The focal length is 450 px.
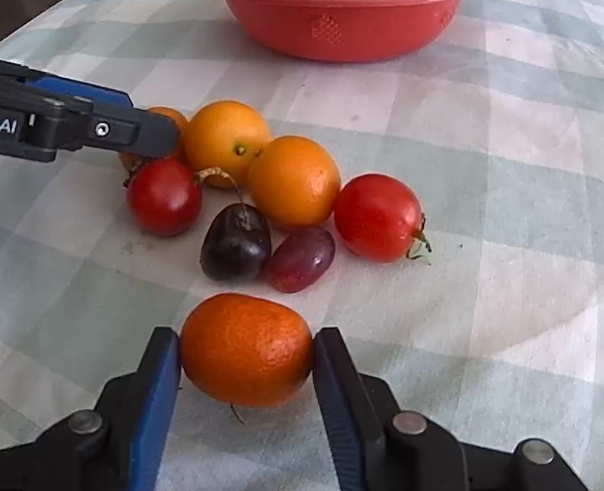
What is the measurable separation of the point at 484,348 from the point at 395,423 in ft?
0.252

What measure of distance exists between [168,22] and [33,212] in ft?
0.676

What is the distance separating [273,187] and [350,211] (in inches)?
1.17

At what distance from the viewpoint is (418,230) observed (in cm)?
15.5

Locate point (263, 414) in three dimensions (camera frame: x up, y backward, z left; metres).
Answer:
(-0.054, -0.134, 0.011)

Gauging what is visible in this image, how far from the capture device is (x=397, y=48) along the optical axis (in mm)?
233

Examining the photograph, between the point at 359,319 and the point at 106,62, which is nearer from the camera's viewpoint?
the point at 359,319

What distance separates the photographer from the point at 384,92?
23.3cm

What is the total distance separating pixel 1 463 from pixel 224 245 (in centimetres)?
10.2

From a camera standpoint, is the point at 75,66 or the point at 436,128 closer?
the point at 436,128

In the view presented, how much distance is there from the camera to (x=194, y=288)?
0.552 ft

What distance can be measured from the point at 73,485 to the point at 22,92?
10.9 centimetres

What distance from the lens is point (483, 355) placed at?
142mm

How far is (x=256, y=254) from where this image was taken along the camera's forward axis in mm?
154

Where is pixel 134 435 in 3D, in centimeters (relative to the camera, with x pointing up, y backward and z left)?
(-3.7, -7.4, 3.1)

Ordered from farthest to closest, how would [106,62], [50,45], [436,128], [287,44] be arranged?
1. [50,45]
2. [106,62]
3. [287,44]
4. [436,128]

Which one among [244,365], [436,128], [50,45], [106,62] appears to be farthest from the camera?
[50,45]

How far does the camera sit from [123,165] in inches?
7.64

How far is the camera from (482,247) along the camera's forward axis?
0.170m

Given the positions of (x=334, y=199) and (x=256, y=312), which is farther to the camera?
(x=334, y=199)

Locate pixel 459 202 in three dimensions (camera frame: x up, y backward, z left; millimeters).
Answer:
(18, -185, -69)

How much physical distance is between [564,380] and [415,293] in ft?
0.218

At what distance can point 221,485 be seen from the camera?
0.390ft
